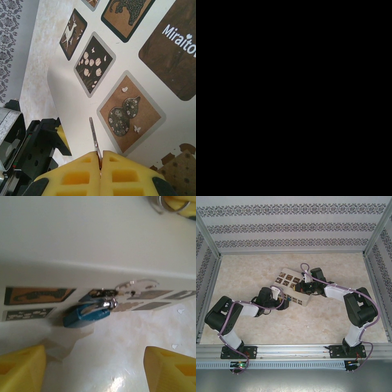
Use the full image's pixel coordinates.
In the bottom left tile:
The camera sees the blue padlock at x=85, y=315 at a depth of 10 centimetres.
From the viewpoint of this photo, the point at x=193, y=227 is 10 centimetres away.
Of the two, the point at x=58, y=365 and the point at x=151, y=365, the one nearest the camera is the point at x=151, y=365.
